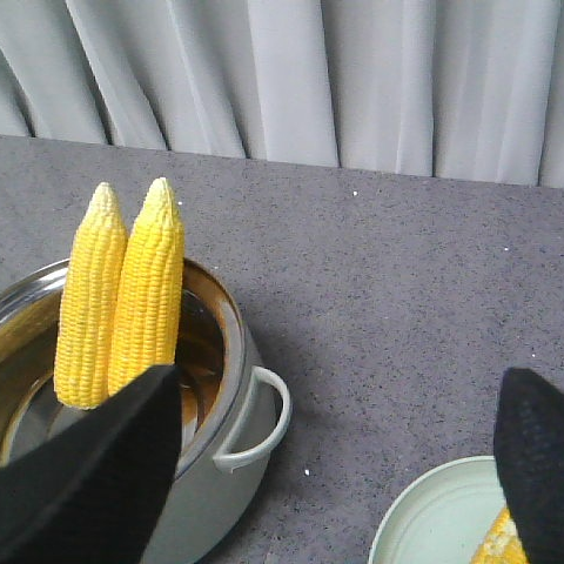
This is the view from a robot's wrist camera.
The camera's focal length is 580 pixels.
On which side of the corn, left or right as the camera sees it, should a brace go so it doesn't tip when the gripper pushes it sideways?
Left.
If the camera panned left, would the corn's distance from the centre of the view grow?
No.
